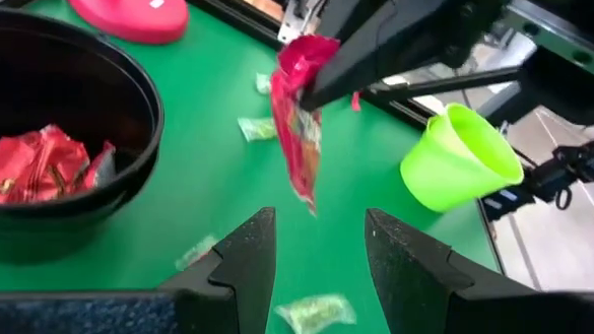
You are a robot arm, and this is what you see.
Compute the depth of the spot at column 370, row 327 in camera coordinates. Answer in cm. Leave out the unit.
33.8
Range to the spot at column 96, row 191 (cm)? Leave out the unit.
16.8
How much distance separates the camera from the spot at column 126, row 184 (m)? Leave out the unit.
0.189
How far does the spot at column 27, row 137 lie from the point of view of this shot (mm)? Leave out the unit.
255
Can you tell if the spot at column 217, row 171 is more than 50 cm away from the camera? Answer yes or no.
No
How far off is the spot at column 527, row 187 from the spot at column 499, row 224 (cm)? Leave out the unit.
178.6
